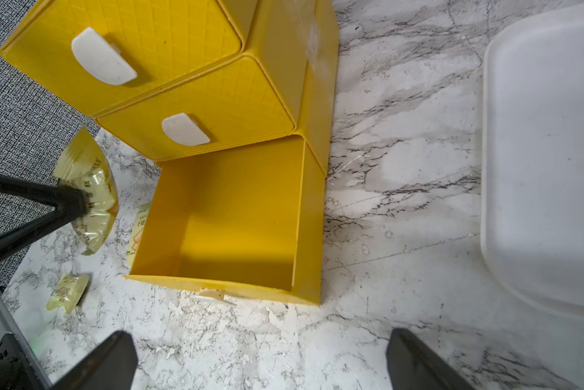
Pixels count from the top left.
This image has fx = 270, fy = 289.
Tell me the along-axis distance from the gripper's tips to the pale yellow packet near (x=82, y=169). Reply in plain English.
Around 11.4 cm forward.
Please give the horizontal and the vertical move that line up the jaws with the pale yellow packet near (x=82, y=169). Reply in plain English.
Shift it 12.7 cm to the left and 1.8 cm up.
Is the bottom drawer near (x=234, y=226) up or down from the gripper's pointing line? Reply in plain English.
For pointing at the bottom drawer near (x=234, y=226), the required vertical shift in gripper coordinates is down.
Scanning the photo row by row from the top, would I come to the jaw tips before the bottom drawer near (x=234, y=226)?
No.
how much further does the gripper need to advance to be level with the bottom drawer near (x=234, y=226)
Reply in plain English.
20.1 cm more.
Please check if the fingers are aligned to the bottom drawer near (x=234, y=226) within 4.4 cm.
No.
